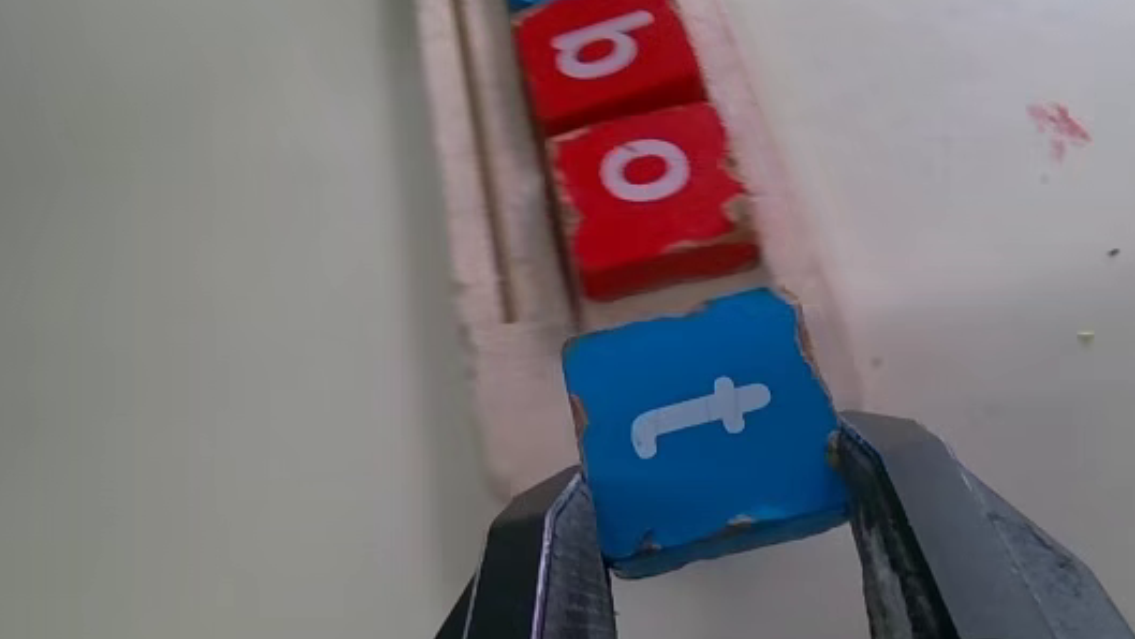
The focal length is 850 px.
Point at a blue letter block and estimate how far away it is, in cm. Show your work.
Position in the image: (702, 412)
Edge pixels: (584, 462), (829, 399)
Size in pixels = √((829 - 584)² + (462 - 399)²) = 253 px
Physical size ≈ 3.0 cm
Distance = focal length · physical size / size in pixels = 850 · 3.0 / 253 = 10.1 cm
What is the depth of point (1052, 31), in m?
0.166
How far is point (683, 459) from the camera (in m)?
0.099
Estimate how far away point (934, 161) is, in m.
0.151
